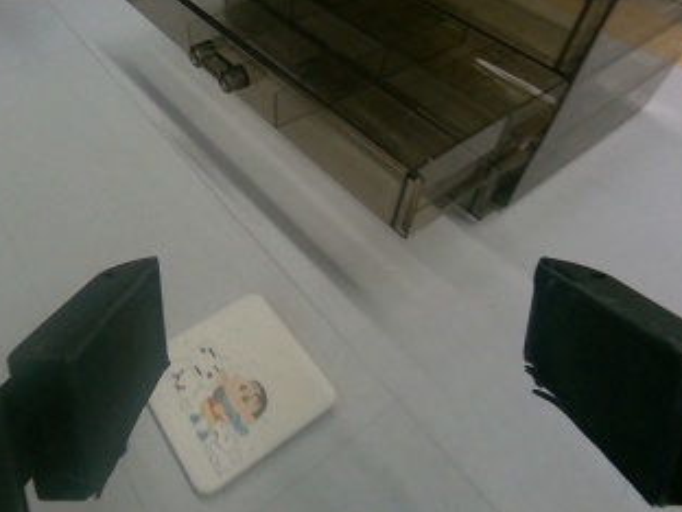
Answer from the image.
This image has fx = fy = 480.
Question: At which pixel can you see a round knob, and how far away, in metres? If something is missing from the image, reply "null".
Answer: [217, 64], 0.204 metres

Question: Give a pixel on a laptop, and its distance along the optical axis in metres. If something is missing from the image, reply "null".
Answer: null

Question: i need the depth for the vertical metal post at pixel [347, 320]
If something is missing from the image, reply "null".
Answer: null

